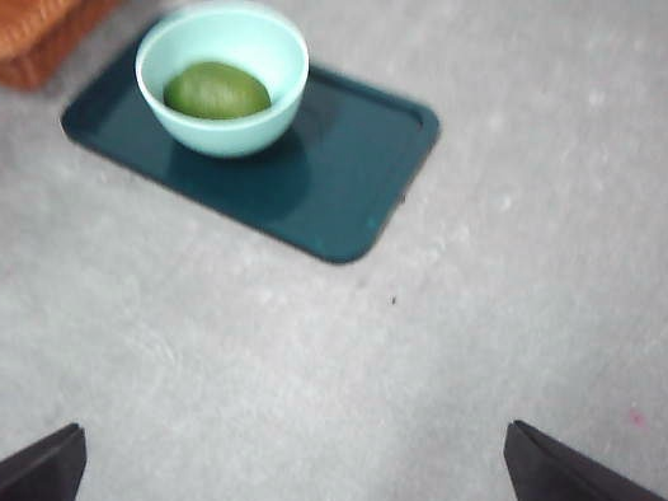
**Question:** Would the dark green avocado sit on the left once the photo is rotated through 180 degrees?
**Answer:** no

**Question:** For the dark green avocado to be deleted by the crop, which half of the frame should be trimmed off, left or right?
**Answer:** left

